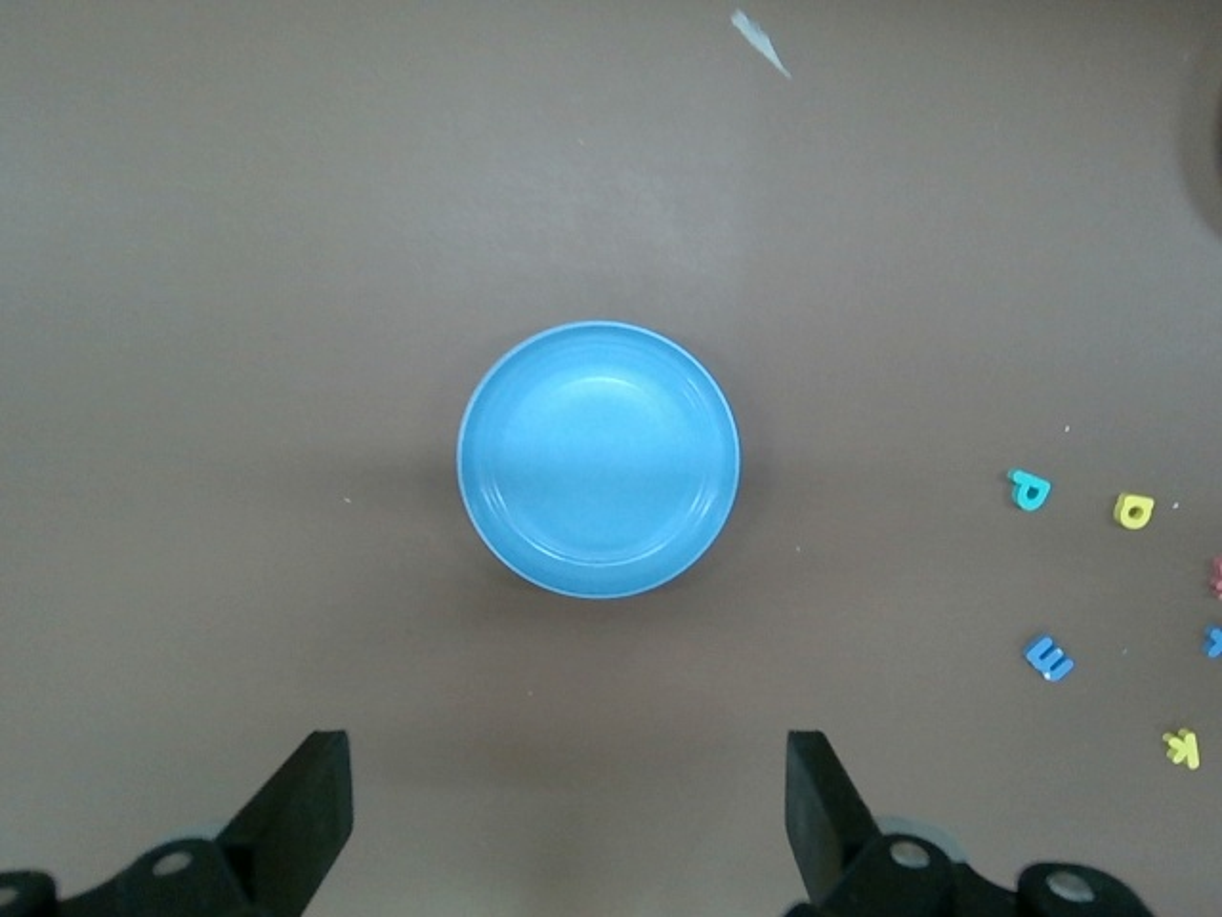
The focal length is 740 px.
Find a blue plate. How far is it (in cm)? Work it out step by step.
Position in the image: (598, 459)
Endpoints: (457, 460), (739, 460)
Span in the image = 739 - 457 = 282 px
Real span: about 19.8 cm
Distance = focal length * real span / span in the image = 740 * 19.8 / 282 = 52.0 cm
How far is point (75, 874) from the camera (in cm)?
59.2
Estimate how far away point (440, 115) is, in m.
0.495
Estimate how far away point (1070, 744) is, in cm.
60.2
